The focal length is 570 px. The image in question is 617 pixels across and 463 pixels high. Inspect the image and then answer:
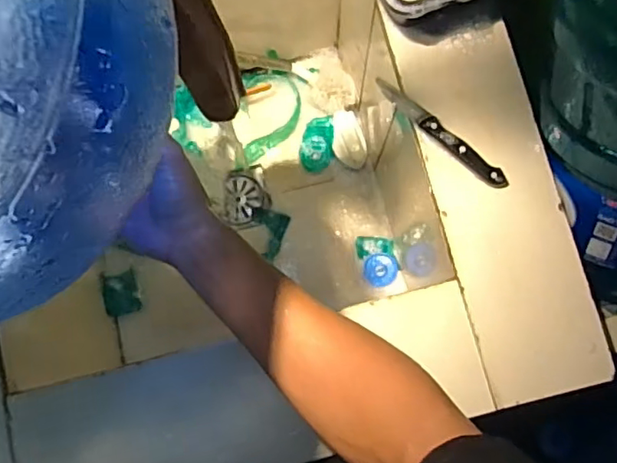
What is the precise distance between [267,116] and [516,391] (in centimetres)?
64.9

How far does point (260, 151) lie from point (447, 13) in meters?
0.46

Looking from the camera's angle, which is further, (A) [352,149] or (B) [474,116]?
(A) [352,149]

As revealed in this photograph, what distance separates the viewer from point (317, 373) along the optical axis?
404 mm

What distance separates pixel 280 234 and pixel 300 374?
0.60 meters

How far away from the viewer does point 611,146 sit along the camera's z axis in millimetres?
557

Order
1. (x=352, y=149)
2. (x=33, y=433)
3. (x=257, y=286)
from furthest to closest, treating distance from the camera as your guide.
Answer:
(x=352, y=149)
(x=33, y=433)
(x=257, y=286)

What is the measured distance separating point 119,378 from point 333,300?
46.3cm

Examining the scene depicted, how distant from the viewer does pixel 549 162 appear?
0.64 meters

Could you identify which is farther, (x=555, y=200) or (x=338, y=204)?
(x=338, y=204)

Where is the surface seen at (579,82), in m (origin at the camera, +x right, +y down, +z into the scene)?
(0.281, -0.155, 0.586)

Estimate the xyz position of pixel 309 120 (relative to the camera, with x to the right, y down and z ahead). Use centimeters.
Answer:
(0.2, -19.7, 101.7)

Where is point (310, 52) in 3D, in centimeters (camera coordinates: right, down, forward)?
(0.3, -32.3, 103.2)

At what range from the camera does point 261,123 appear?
3.413 feet

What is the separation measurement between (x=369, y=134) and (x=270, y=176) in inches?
7.56

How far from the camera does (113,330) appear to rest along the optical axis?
3.112 ft

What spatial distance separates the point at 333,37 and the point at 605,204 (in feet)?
1.87

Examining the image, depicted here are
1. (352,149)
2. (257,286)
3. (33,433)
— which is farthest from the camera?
(352,149)

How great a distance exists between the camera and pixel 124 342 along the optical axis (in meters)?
0.98

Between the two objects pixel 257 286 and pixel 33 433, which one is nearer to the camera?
pixel 257 286

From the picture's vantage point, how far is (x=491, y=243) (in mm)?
623

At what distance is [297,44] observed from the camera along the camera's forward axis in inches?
40.54

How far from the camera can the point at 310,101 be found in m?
1.00
